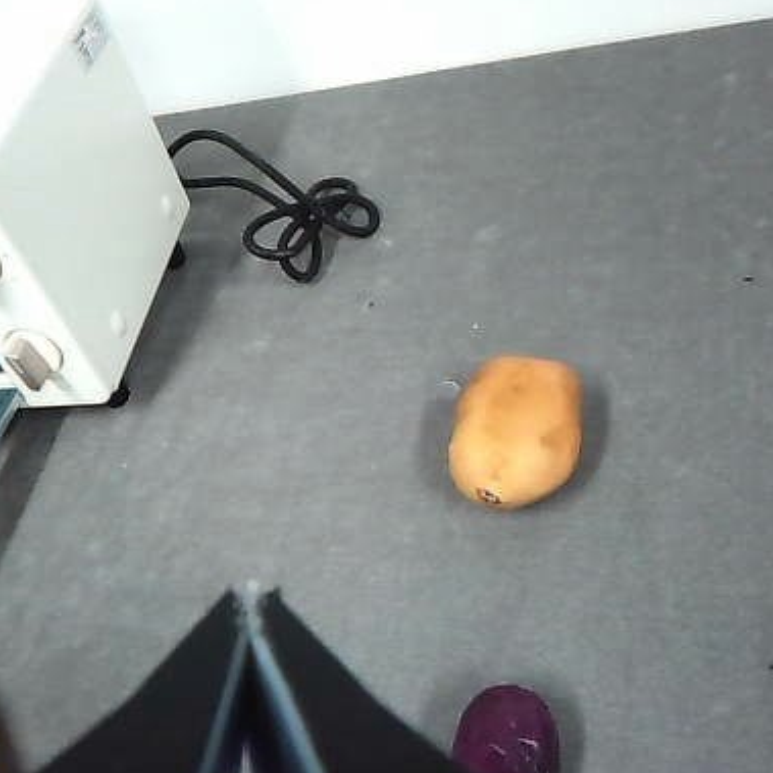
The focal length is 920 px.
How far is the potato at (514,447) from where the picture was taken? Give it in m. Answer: ~0.453 meters.
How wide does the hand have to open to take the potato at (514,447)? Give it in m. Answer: ~0.061 meters.
